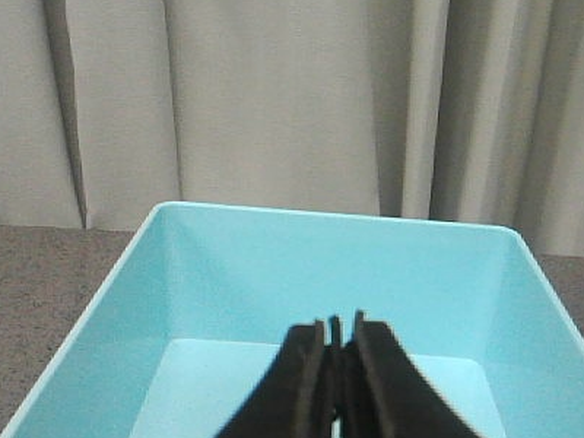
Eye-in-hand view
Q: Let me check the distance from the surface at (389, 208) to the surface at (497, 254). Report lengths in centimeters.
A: 22.6
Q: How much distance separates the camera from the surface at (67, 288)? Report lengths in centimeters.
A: 57.4
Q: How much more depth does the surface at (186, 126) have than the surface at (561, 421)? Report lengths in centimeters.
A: 29.9
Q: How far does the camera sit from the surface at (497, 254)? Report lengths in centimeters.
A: 46.6
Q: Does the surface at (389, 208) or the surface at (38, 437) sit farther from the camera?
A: surface at (389, 208)
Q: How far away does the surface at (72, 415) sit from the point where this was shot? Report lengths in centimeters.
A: 32.2
